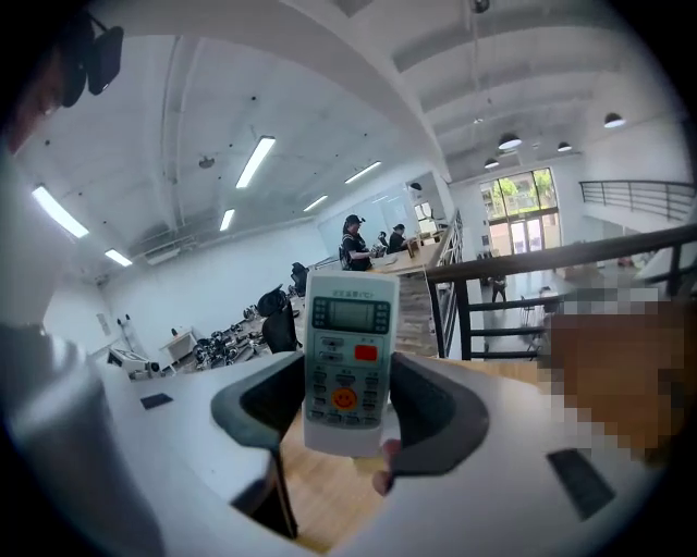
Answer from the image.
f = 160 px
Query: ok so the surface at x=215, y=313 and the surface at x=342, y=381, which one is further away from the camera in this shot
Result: surface at x=215, y=313
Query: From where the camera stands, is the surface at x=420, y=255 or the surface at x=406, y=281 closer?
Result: surface at x=420, y=255
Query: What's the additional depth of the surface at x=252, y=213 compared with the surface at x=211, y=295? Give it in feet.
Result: 3
